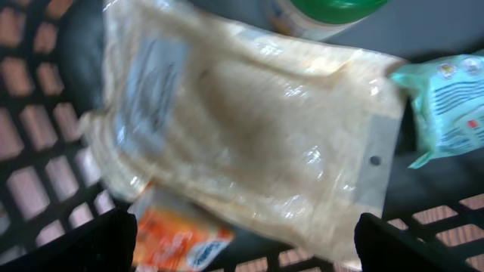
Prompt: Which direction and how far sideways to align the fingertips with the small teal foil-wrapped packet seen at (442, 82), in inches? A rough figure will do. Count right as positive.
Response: 5

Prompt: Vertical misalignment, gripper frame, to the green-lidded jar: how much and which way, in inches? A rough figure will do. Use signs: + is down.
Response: -3

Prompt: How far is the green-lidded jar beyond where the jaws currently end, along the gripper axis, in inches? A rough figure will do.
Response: 3

